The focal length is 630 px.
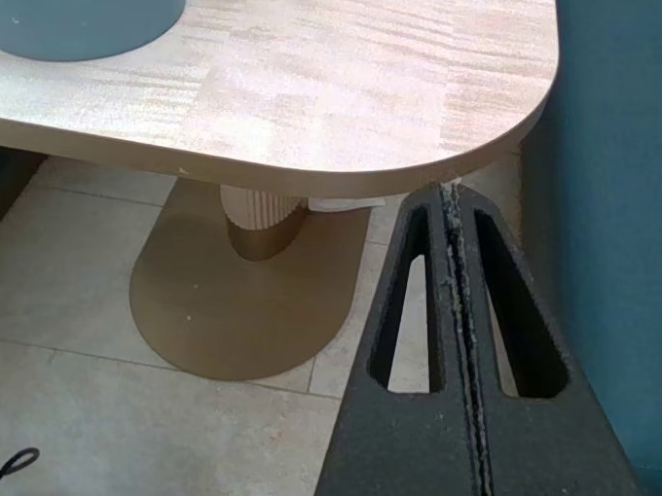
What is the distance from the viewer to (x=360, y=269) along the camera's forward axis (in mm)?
1168

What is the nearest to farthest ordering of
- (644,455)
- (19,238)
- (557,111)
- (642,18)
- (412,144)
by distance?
(412,144) < (644,455) < (557,111) < (642,18) < (19,238)

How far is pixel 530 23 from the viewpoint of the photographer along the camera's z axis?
0.401 meters

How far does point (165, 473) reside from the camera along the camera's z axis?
37.25 inches

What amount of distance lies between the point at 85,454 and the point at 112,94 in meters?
0.768

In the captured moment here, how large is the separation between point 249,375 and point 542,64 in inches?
30.53

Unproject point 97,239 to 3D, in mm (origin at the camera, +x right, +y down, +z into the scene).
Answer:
(-420, -17, 1179)

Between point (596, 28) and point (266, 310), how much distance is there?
71.7 centimetres

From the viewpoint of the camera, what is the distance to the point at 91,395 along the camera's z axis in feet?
3.305

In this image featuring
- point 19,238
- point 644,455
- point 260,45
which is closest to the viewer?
point 260,45

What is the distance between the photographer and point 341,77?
0.355 meters

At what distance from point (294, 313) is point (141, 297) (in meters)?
0.262

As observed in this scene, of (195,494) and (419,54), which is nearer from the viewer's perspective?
(419,54)

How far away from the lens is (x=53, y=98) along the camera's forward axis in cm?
33.2

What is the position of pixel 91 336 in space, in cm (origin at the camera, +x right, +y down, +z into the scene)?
(-38.8, 14.2, 106.7)

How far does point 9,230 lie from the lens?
1.180 meters

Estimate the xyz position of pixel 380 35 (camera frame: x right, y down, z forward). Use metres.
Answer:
(0.030, -0.131, 0.381)

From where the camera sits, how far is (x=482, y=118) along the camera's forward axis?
339 mm

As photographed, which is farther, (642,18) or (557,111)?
(642,18)

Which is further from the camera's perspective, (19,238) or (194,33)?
(19,238)

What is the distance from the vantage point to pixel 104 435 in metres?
0.975

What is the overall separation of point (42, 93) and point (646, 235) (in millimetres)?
639

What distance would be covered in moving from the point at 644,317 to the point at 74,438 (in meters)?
0.807
